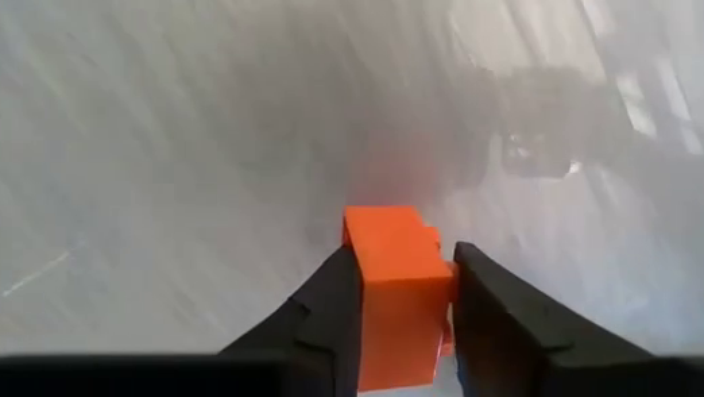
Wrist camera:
[request] Straight-line distance, the spot at pixel (397,176) to the spot at pixel (180,259)? In centimetres, please.
[reply] 7.7
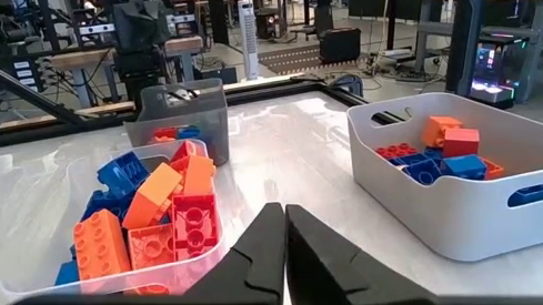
[request] Straight-line distance, the spot at pixel (273,221) to the spot at pixel (420,98)? In centimetres, please.
[reply] 41.0
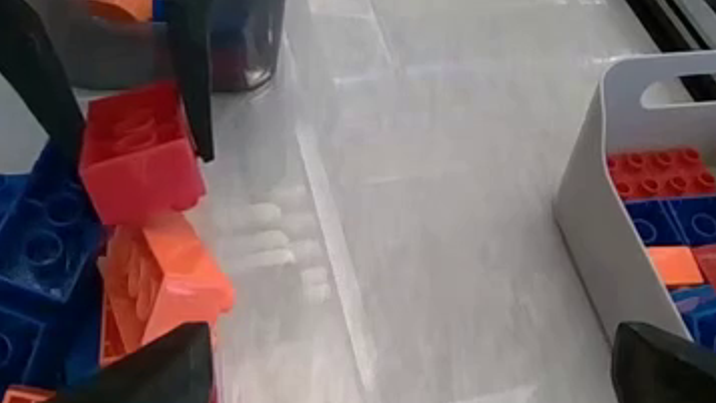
[request] Straight-line distance, the spot at pixel (702,213) to the spot at pixel (440,343)? In centimetres, please.
[reply] 15.1
